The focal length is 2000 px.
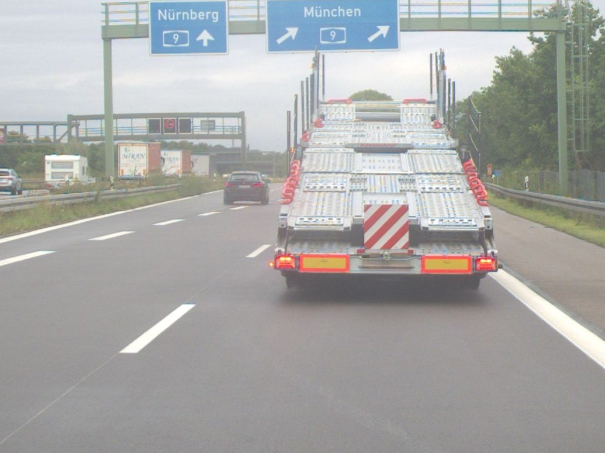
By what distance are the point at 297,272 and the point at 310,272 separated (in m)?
0.15

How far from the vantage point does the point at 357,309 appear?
21747mm

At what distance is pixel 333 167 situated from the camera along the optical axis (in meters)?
26.9

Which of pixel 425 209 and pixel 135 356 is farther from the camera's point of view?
pixel 425 209

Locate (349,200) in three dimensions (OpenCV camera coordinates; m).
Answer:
(0.56, -0.31, 24.06)

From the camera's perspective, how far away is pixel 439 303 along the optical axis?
71.4 ft

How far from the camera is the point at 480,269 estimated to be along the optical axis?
21.7m

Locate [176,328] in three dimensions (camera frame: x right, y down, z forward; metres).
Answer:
(-1.20, 0.96, 19.17)

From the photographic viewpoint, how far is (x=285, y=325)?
63.9 ft

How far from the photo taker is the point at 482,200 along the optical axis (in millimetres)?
24091

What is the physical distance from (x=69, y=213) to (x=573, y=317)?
35057 millimetres

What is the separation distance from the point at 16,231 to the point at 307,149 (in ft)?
56.1

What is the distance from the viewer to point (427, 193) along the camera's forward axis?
2521 cm

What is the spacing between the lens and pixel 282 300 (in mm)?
23228

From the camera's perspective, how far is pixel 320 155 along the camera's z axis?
28.1m

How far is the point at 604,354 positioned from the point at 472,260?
4953 mm

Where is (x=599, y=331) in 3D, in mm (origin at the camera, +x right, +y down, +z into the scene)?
(2855, 1008, 19195)

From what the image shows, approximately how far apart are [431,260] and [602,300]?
2931 millimetres

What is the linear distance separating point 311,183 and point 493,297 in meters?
3.87
